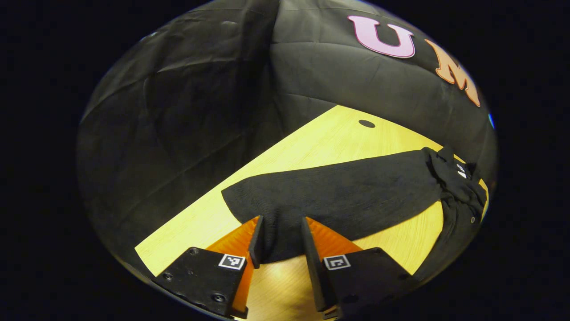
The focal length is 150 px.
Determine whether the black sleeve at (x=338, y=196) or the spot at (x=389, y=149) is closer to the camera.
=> black sleeve at (x=338, y=196)
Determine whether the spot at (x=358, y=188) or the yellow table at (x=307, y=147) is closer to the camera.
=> spot at (x=358, y=188)
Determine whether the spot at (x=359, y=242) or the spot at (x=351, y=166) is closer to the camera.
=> spot at (x=359, y=242)
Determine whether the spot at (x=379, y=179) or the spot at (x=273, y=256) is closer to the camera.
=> spot at (x=273, y=256)
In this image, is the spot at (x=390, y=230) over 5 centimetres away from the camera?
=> Yes
